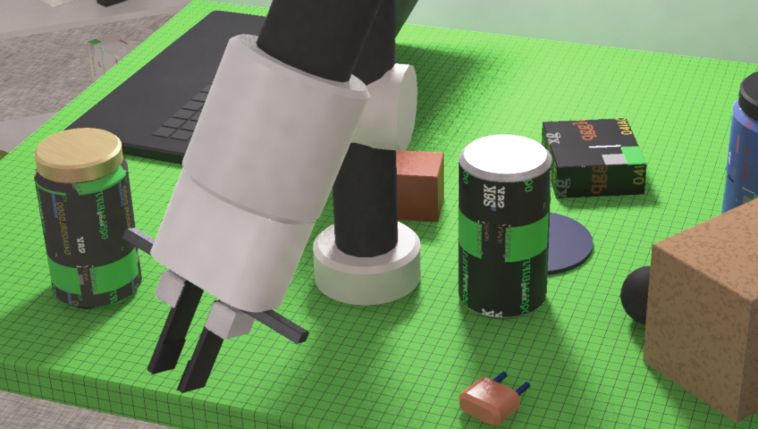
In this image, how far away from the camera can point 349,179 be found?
105.1 cm

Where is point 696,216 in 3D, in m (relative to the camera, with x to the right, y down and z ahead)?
(0.259, 0.002, 1.189)

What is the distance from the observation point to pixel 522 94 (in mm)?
1395

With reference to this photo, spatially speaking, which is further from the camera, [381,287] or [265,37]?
[381,287]

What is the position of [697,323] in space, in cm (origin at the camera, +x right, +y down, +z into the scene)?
(20.9, 7.1, 95.7)

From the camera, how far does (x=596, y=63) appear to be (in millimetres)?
1451

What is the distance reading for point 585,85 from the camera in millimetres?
1409

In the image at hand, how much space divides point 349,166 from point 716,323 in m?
0.280

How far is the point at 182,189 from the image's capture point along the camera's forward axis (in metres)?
0.704

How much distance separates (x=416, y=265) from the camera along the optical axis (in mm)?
1092

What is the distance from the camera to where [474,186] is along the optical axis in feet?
3.341

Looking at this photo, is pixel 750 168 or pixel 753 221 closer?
pixel 753 221

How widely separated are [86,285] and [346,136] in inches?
17.54

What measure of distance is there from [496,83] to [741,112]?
38.0 centimetres

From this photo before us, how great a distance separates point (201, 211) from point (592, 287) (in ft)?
1.559

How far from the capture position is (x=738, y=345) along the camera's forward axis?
931mm

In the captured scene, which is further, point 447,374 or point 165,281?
point 447,374

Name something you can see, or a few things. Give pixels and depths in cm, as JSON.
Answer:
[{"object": "can", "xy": [503, 225], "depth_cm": 102.3}, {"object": "box", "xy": [593, 158], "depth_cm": 121.6}]
